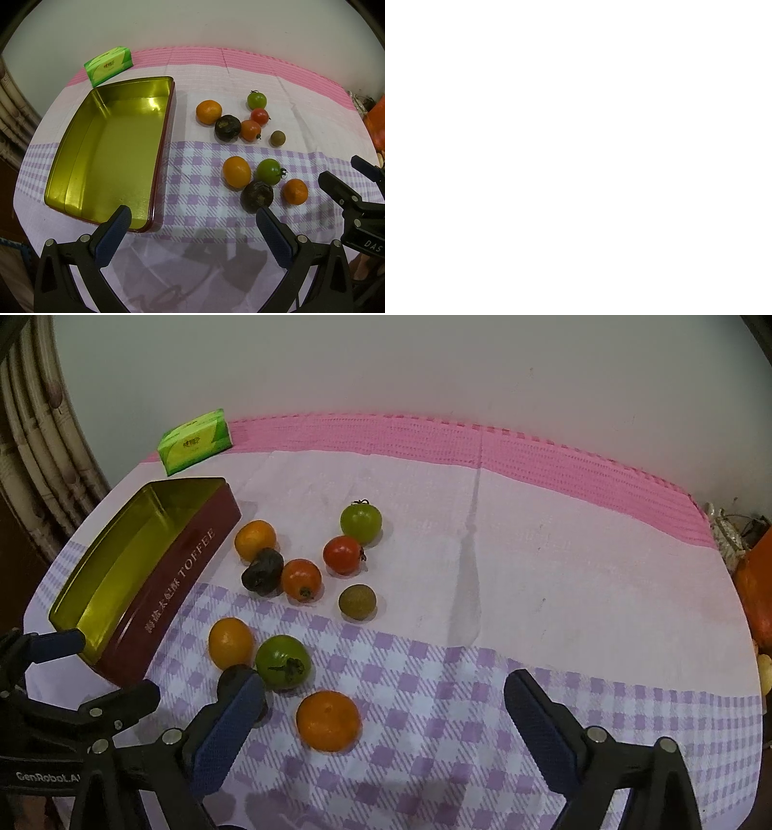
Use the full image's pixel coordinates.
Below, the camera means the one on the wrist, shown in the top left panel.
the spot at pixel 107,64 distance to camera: 27.5 centimetres
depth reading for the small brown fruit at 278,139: 19.8 centimetres
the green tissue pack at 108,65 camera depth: 28.2 centimetres
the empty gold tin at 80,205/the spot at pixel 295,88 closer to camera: The empty gold tin at 80,205
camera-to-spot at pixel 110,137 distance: 21.9 centimetres
